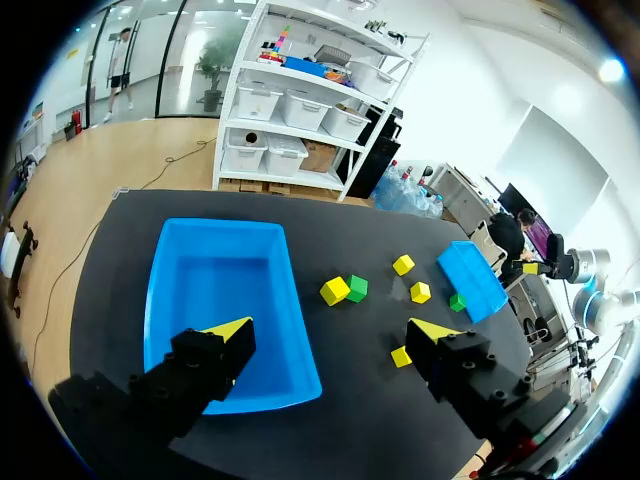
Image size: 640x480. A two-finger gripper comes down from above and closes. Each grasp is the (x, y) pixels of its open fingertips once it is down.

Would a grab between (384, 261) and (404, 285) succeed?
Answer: No

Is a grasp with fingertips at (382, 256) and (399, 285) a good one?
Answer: No

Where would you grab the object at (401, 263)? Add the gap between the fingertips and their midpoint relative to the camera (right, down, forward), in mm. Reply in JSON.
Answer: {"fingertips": [[391, 256], [411, 278]], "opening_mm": 66, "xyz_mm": [157, 50, 443]}

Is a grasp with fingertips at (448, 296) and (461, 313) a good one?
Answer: Yes

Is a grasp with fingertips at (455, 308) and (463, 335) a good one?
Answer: No

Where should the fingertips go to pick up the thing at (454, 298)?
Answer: [[449, 294], [461, 314]]

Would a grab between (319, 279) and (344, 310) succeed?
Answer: Yes

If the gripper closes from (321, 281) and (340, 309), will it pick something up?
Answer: Yes

